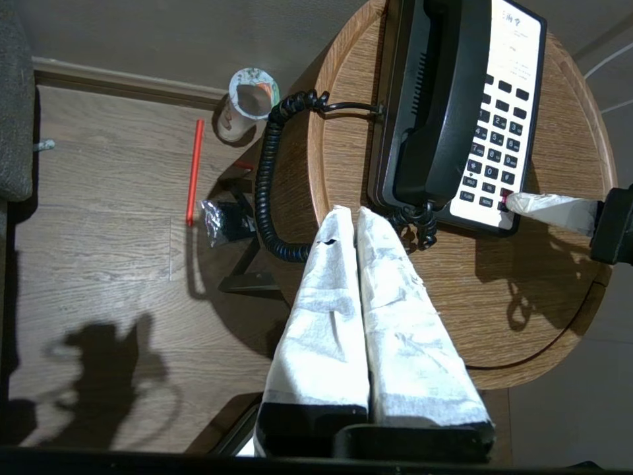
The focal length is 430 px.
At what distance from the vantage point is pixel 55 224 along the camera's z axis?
0.784 metres

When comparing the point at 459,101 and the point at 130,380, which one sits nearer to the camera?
the point at 459,101

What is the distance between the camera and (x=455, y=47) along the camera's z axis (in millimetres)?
310

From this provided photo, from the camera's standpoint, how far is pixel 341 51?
0.364 m

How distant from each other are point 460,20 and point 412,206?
0.139 meters

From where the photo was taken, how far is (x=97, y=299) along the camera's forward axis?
0.798 metres

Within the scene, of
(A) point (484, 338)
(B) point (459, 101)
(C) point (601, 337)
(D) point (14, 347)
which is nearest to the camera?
(B) point (459, 101)

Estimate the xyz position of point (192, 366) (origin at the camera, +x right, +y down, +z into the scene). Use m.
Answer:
(-0.252, 0.261, 0.856)

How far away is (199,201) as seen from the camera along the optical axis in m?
0.903

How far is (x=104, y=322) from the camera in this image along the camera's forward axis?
0.798 metres

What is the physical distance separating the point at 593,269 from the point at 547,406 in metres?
0.786

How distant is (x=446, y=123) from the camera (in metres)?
0.308

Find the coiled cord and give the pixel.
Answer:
(269, 178)

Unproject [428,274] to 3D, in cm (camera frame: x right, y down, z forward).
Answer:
(10.0, 3.3, 38.3)

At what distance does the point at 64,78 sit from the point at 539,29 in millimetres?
793

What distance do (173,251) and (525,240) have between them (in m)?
0.666

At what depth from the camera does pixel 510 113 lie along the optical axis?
0.380 metres

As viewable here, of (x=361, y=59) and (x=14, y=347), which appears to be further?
(x=14, y=347)
